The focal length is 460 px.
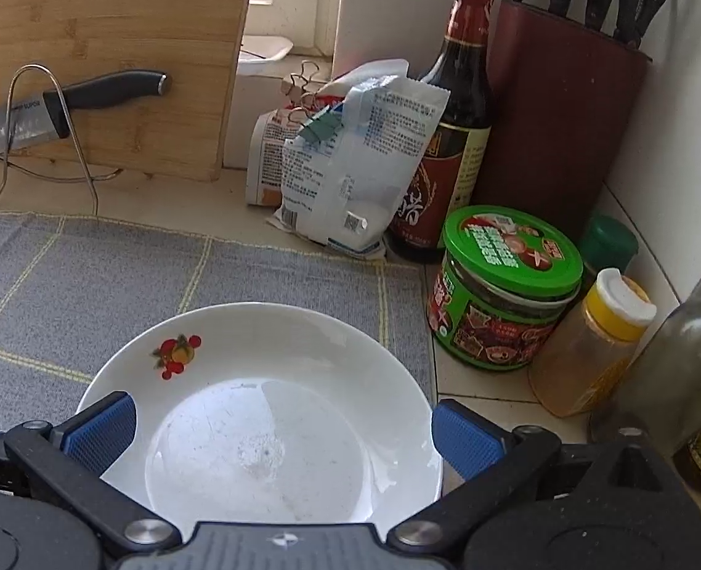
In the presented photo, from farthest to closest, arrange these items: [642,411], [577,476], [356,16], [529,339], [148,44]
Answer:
[356,16]
[148,44]
[529,339]
[642,411]
[577,476]

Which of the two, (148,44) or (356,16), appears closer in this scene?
(148,44)

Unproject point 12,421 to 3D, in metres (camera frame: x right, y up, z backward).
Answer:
(-0.208, -0.087, -0.219)

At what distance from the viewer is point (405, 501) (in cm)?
20.8

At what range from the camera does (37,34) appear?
31.9 centimetres

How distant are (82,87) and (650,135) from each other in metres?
0.470

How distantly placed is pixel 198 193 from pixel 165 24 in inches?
6.97

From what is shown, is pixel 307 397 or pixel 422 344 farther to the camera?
pixel 422 344

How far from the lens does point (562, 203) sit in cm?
35.8

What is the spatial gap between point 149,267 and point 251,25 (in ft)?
1.061

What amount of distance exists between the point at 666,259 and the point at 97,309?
418 mm

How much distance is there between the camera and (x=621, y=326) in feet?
0.810

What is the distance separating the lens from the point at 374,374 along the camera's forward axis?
260 mm

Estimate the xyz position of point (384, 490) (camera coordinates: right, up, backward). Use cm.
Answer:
(2.0, -10.6, -22.1)

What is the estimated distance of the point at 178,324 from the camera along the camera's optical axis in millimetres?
252

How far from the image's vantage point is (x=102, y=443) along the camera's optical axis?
0.103 metres

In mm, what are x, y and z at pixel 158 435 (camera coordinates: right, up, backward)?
(-109, -87, -237)

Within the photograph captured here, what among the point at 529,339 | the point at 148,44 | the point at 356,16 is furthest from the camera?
the point at 356,16

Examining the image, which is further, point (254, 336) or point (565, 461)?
point (254, 336)

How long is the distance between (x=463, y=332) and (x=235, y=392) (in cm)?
15.8

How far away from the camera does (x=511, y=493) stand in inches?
2.64

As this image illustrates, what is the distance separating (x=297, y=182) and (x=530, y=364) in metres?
0.237

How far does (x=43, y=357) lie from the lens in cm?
26.0
